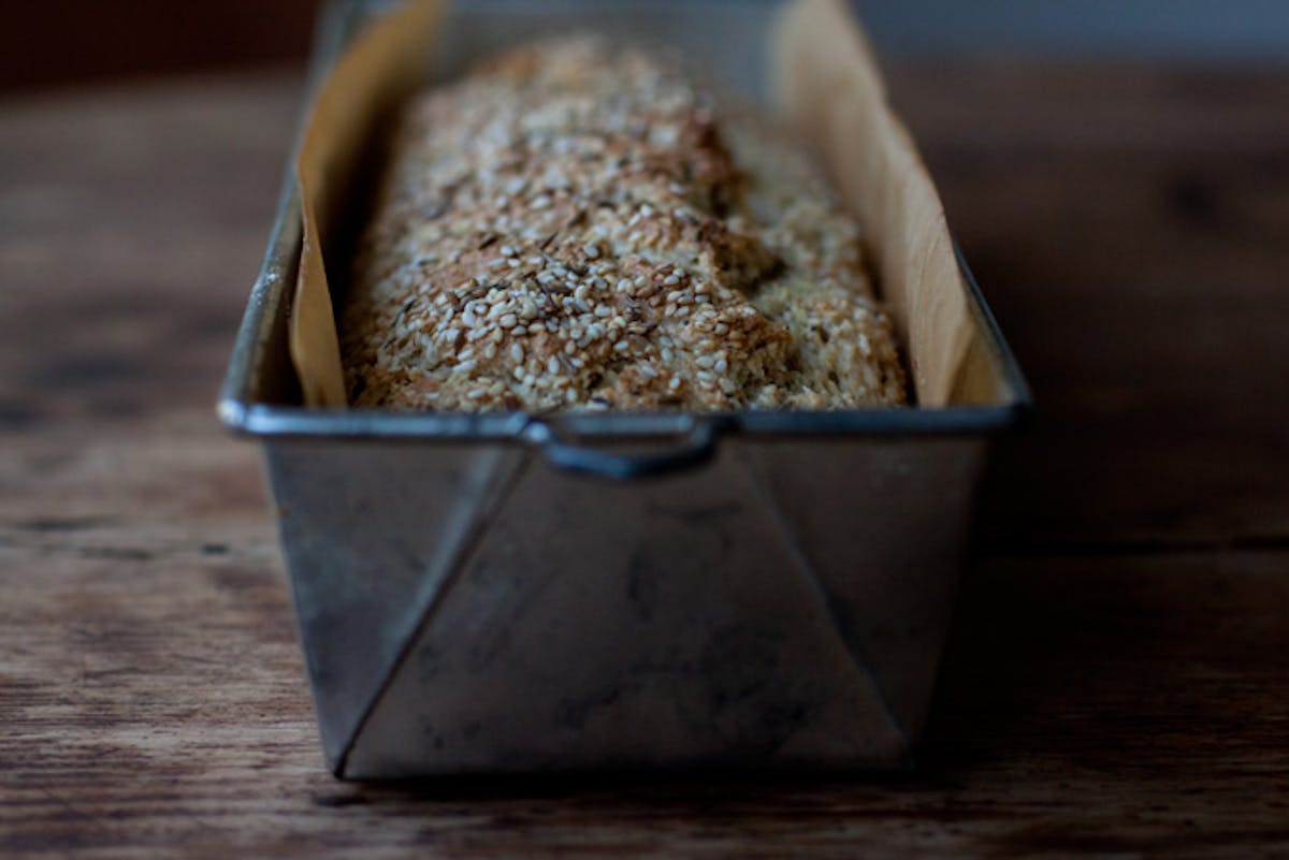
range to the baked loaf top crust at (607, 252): 33 centimeters
